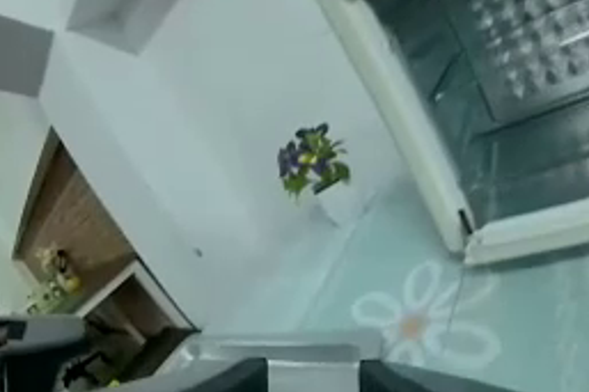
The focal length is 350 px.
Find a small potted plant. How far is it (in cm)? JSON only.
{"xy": [308, 159], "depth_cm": 50.0}
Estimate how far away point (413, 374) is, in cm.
8.7
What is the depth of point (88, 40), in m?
0.84
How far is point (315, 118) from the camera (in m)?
0.74
